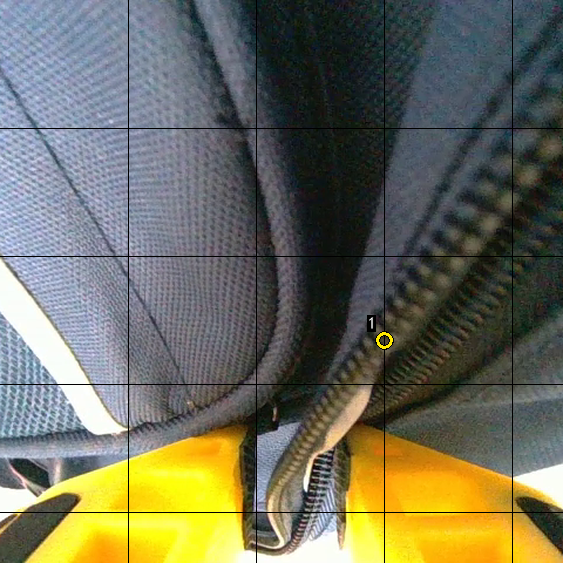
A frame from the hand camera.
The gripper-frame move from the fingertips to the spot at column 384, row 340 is 0.012 meters to the right, 0.036 meters up and 0.014 meters back.
